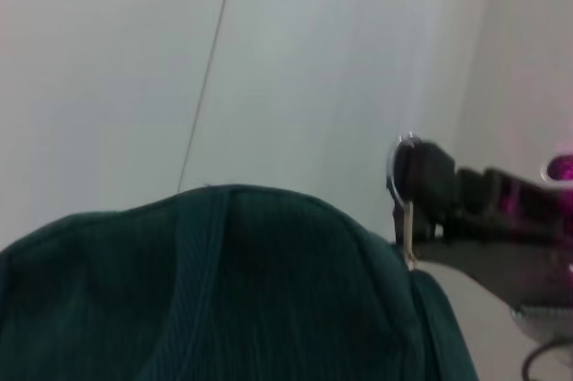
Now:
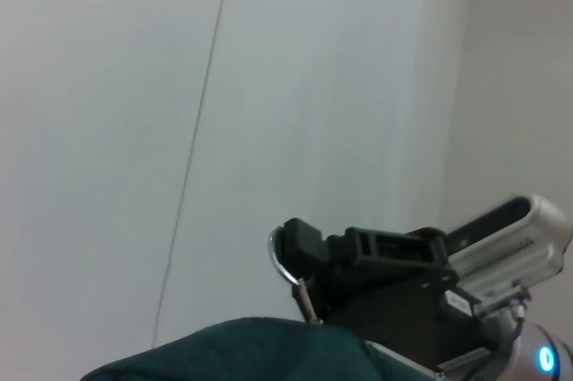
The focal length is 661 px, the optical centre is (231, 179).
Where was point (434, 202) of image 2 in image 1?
[450, 143]
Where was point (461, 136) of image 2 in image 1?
[484, 75]
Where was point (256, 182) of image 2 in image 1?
[274, 108]
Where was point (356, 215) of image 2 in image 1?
[372, 151]
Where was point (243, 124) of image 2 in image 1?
[264, 44]
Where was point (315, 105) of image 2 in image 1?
[340, 30]
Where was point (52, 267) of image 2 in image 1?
[59, 181]
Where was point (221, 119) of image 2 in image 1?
[242, 37]
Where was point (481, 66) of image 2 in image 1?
[511, 3]
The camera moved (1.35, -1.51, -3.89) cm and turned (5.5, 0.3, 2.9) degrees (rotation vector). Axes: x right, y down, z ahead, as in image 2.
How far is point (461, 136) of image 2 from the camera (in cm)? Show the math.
Match in image 1: (484, 75)
Lens distortion: small
Without the rotation = (484, 75) rotated by (-5.5, -0.3, -2.9) degrees = (473, 127)
Shift in x = 473 - 461 = 12 px
Pixels from centre = 473 - 231 = 242 px
Depth = (focal length · move right - pixels from centre · move ahead) / shift = (661 · 1.35 - 242 · (-3.89)) / 12 = (892.35 - (-941.38)) / 12 = 1833.73 / 12 = 152.8 cm
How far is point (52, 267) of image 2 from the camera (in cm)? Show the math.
Match in image 1: (59, 181)
Lens distortion: small
Without the rotation = (59, 181) rotated by (-5.5, -0.3, -2.9) degrees = (56, 254)
Shift in y = 254 - 267 = -13 px
Pixels from centre = 254 - 179 = 75 px
Depth = (focal length · move down - pixels from centre · move ahead) / shift = (661 · (-1.51) - 75 · (-3.89)) / (-13) = (-998.11 - (-291.75)) / (-13) = -706.36 / (-13) = 54.3 cm
